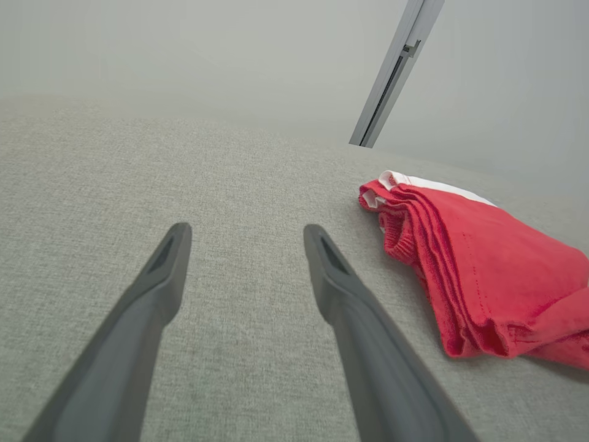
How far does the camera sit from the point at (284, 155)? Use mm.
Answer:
357 millimetres
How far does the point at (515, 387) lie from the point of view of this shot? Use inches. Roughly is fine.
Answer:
8 inches
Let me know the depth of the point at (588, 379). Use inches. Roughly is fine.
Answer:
9 inches
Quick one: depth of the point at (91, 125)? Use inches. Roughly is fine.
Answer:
12 inches
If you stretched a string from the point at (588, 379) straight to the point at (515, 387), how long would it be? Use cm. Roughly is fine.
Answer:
7 centimetres
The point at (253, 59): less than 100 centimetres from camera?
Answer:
yes
